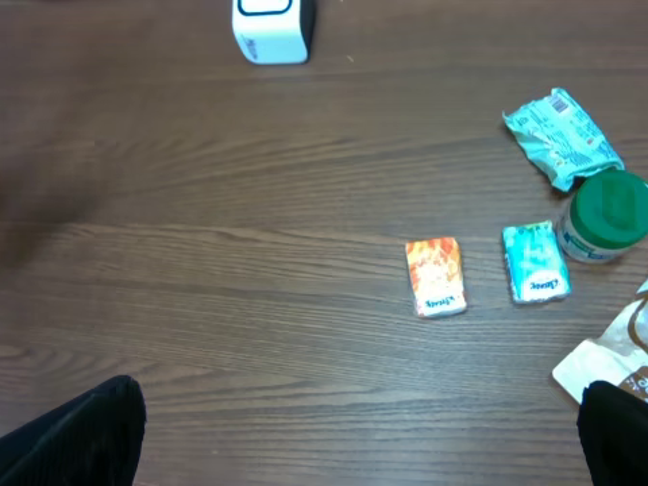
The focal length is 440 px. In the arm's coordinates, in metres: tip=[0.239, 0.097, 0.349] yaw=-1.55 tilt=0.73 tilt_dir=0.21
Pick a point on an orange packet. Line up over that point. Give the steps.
Orange packet: at (434, 254)
Where the gripper would land: (432, 377)
Gap right in the picture ≈ 0.006 m
Gap up in the picture ≈ 0.119 m
Picture right, in the arm's axes = (cos(yaw), sin(yaw)) = (cos(-1.55), sin(-1.55)) = (0.021, -1.000)
Picture up, in the arm's axes = (-sin(yaw), cos(yaw)) = (1.000, 0.021)
Move = gap right × picture right + gap up × picture up = 0.006 × (0.021, -1.000) + 0.119 × (1.000, 0.021) = (0.119, -0.004) m
Goal = tip + move = (0.239, 0.097) + (0.119, -0.004) = (0.358, 0.093) m
Length of the move = √(0.119² + (-0.004)²) = 0.119 m
Lined up to begin with (within 0.02 m)? 0.119 ≥ 0.02, so no
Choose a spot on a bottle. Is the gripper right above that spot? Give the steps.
Bottle: at (608, 220)
Where the gripper would land: (432, 377)
Gap right in the picture ≈ 0.154 m
Gap up in the picture ≈ 0.128 m
Picture right, in the arm's axes = (cos(yaw), sin(yaw)) = (cos(-1.55), sin(-1.55)) = (0.021, -1.000)
Picture up, in the arm's axes = (-sin(yaw), cos(yaw)) = (1.000, 0.021)
Move = gap right × picture right + gap up × picture up = 0.154 × (0.021, -1.000) + 0.128 × (1.000, 0.021) = (0.131, -0.151) m
Goal = tip + move = (0.239, 0.097) + (0.131, -0.151) = (0.370, -0.054) m
Length of the move = √(0.131² + (-0.151)²) = 0.200 m
Lined up (within 0.02 m)? 0.200 ≥ 0.02, so no
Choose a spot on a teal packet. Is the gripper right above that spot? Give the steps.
Teal packet: at (566, 146)
Where the gripper would land: (432, 377)
Gap right in the picture ≈ 0.146 m
Gap up in the picture ≈ 0.229 m
Picture right, in the arm's axes = (cos(yaw), sin(yaw)) = (cos(-1.55), sin(-1.55)) = (0.021, -1.000)
Picture up, in the arm's axes = (-sin(yaw), cos(yaw)) = (1.000, 0.021)
Move = gap right × picture right + gap up × picture up = 0.146 × (0.021, -1.000) + 0.229 × (1.000, 0.021) = (0.232, -0.141) m
Goal = tip + move = (0.239, 0.097) + (0.232, -0.141) = (0.471, -0.044) m
Length of the move = √(0.232² + (-0.141)²) = 0.271 m
Lined up (within 0.02 m)? 0.271 ≥ 0.02, so no
